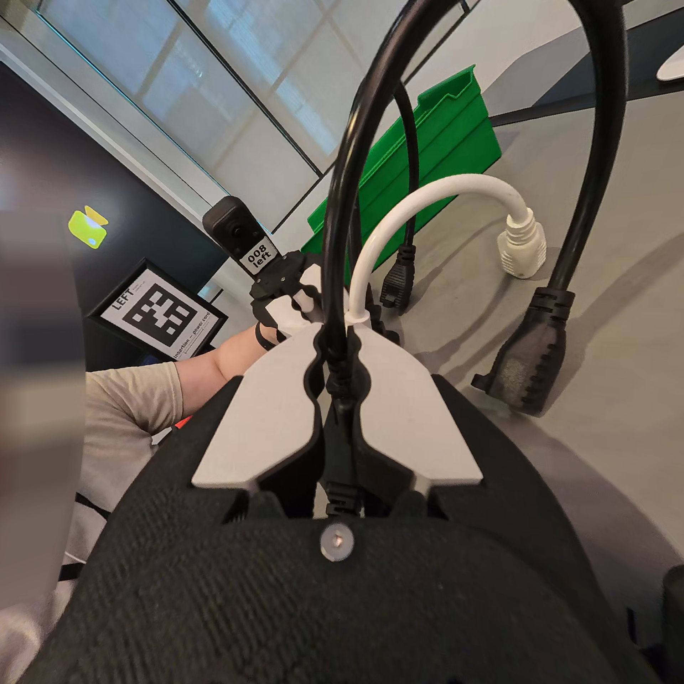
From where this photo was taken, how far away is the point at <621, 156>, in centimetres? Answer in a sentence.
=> From where the picture was taken, the point at <621, 156> is about 22.1 centimeters away.
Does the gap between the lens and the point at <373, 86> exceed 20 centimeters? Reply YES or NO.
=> NO
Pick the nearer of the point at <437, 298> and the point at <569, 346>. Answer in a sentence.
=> Measured from the camera, the closer of the point at <437, 298> and the point at <569, 346> is the point at <569, 346>.
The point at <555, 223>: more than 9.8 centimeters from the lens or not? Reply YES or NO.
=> YES
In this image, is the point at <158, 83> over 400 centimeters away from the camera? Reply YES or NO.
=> NO
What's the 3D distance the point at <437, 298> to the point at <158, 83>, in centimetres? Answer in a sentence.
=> The distance of the point at <437, 298> from the point at <158, 83> is about 318.5 centimeters.
